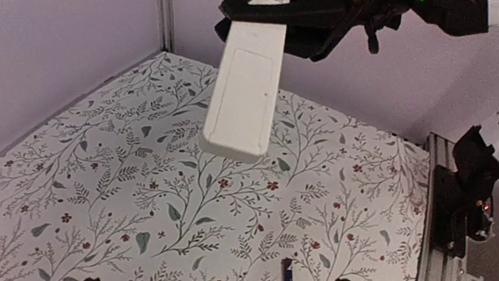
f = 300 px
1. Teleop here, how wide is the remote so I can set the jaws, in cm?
Approximately 3.4 cm
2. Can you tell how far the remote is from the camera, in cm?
Approximately 15.9 cm
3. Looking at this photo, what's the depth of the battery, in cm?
Approximately 33.8 cm
